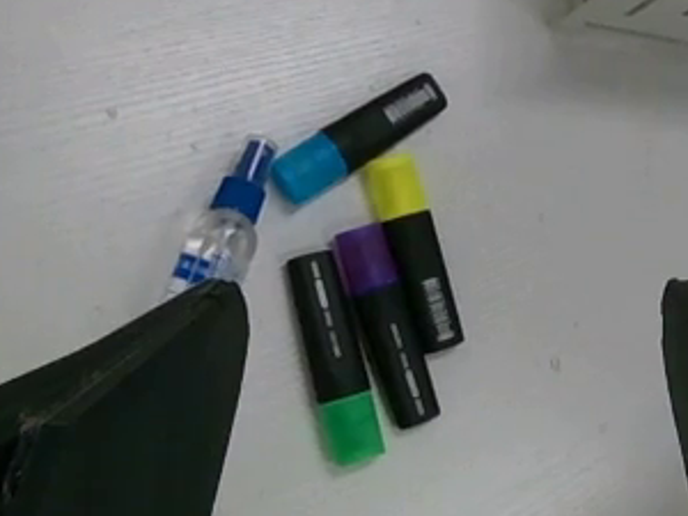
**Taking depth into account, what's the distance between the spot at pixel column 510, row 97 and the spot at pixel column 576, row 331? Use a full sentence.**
The 3D distance between the spot at pixel column 510, row 97 and the spot at pixel column 576, row 331 comes to 14 centimeters.

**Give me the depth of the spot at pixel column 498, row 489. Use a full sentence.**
The spot at pixel column 498, row 489 lies at roughly 47 centimeters from the camera.

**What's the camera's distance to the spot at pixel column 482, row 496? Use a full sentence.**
As far as I can tell, the spot at pixel column 482, row 496 is 47 centimeters from the camera.

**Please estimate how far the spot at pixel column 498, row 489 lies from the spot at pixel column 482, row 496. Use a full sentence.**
Going straight from the spot at pixel column 498, row 489 to the spot at pixel column 482, row 496 covers 1 centimeter.

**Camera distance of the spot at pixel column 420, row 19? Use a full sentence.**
In camera coordinates, the spot at pixel column 420, row 19 has a depth of 50 centimeters.

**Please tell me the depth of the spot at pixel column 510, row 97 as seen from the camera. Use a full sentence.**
Relative to the camera, the spot at pixel column 510, row 97 sits at a depth of 51 centimeters.

